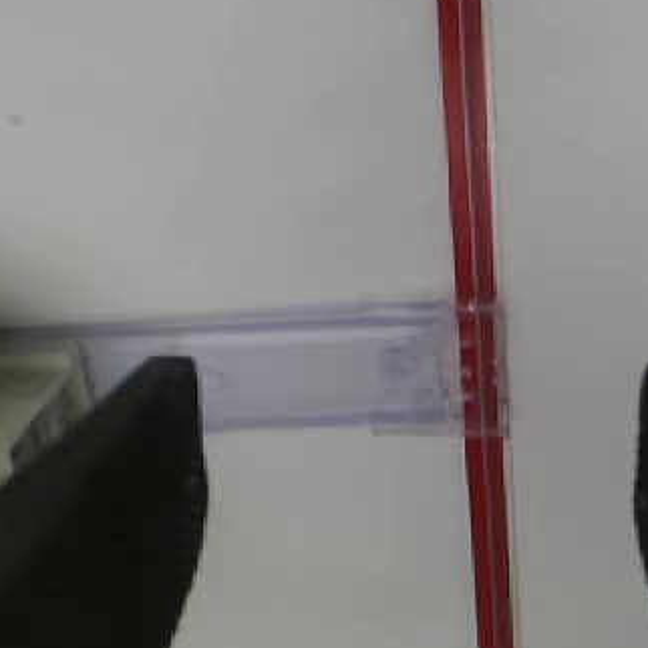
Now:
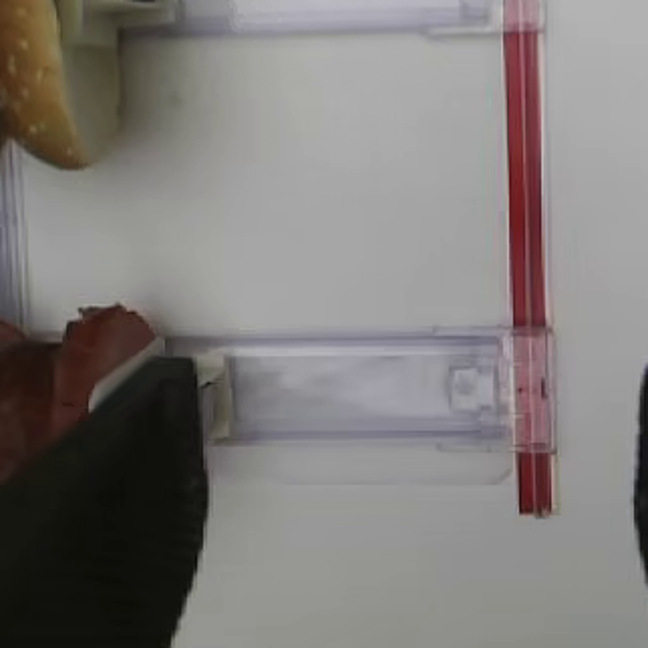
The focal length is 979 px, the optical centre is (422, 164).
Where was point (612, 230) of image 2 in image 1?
[581, 601]
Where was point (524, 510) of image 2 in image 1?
out of view
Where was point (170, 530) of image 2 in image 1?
on the gripper
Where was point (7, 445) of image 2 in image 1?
out of view
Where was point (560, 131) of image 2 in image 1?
[525, 516]
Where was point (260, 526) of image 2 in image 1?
out of view
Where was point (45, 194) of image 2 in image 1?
out of view
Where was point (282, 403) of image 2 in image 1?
out of view
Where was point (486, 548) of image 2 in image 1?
out of view
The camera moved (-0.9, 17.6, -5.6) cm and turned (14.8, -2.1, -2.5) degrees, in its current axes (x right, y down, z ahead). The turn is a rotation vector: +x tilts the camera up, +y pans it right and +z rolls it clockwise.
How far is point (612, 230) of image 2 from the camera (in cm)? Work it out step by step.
Match in image 1: (581, 601)
Lens distortion: small
Without the rotation = (581, 601) rotated by (-14.8, 2.1, 2.5) degrees = (620, 967)
Disparity in y = 967 - 230 = 737 px
Pixels from centre = 967 - 164 = 803 px
Depth = (focal length * move down - pixels from centre * move ahead) / disparity = (979 * 17.6 - 803 * (-5.6)) / 737 = (17230.4 - (-4496.8)) / 737 = 21727.2 / 737 = 29.5 cm
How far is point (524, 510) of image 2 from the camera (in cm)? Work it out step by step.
Match in image 1: out of view, so can't triangulate
Estimated depth ≈ 30.4 cm
